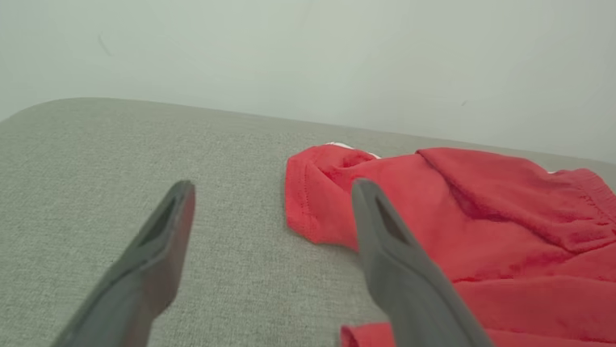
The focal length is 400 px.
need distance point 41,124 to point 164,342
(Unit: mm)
321 millimetres
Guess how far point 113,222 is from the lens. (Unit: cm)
26.6 centimetres
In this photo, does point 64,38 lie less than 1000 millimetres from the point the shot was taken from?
Yes
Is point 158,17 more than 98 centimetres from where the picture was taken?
No
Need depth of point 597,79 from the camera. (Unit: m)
0.640 metres
